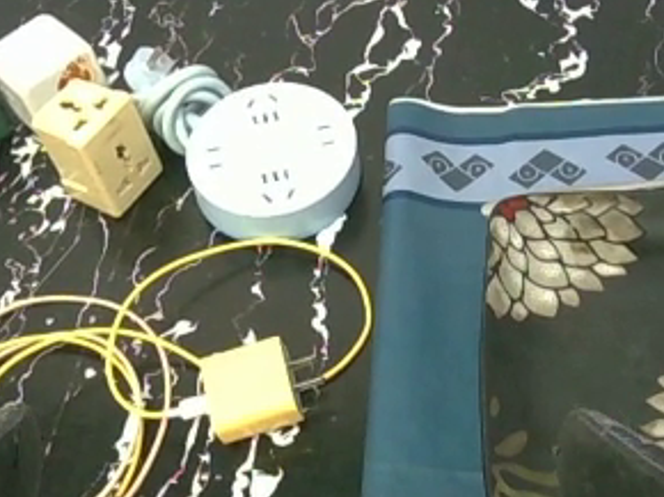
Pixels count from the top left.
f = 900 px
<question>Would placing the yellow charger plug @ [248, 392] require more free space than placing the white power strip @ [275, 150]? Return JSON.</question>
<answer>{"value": "no"}</answer>
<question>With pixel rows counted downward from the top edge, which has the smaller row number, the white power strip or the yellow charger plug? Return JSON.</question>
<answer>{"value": "the white power strip"}</answer>
